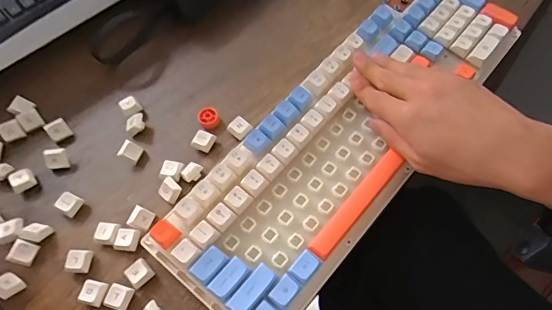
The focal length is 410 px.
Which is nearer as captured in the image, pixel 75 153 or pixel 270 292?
pixel 270 292

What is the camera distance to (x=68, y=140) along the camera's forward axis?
1.355 feet

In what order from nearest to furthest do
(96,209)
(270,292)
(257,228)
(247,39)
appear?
(270,292) → (257,228) → (96,209) → (247,39)

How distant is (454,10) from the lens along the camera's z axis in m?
0.407

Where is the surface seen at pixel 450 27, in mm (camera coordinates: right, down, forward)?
(174, -127, 397)

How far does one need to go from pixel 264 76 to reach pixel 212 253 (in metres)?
0.196

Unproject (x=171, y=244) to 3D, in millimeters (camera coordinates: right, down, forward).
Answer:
(-79, 69, 320)

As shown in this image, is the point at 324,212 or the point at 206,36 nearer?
the point at 324,212

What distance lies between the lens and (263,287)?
29.8 centimetres

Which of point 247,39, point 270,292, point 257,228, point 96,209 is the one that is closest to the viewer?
point 270,292

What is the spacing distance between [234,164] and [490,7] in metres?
0.304

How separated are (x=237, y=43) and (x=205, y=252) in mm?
236

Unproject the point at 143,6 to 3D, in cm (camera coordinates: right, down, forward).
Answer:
(-14.0, -15.8, 46.1)

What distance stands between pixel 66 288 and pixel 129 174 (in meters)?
0.107

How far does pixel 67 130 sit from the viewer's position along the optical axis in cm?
41.0

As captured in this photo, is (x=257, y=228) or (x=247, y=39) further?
(x=247, y=39)

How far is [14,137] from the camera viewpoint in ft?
1.358

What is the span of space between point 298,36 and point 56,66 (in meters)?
0.253

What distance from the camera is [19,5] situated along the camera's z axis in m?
0.421

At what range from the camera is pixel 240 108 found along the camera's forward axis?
16.05 inches

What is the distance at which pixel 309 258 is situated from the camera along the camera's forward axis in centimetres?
30.5

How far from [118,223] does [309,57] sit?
0.814 ft

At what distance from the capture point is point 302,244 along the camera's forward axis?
31.9 centimetres
